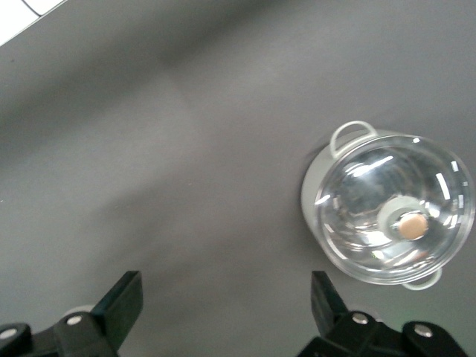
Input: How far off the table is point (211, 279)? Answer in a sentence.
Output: Its height is 0.000m.
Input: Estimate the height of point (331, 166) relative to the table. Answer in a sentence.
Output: It's 0.121m up.
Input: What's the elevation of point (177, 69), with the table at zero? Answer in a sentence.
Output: It's 0.000m up.
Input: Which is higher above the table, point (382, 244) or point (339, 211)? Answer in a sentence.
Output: It's point (382, 244).
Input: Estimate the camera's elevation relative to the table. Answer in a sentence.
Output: The camera is at 0.562m.
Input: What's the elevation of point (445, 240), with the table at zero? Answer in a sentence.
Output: It's 0.118m up.
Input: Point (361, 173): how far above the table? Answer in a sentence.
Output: It's 0.018m up.
